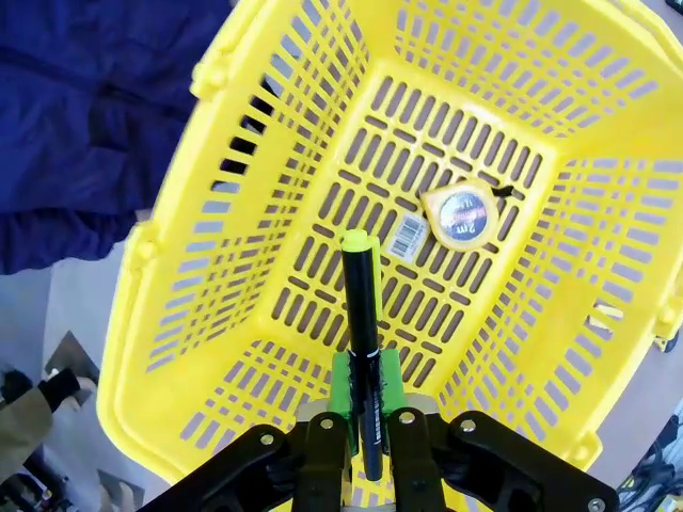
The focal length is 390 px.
The distance between the camera and the bright yellow slotted plastic basket near <172, 267> comes out to 7.4 inches.
The surface at <523, 121> and the bright yellow slotted plastic basket near <172, 267> sit about 11.5 inches from each other.
Comparing the surface at <245, 196> and the surface at <297, 223>, the more distant object is the surface at <297, 223>.
Relative to the camera, the small round yellow-and-black tape measure near <461, 212> sits at a depth of 11.9 inches.
Looking through the camera, the surface at <523, 121> is about 11.4 inches away.
Judging by eye, the surface at <490, 94> is 11.0 inches from the camera.
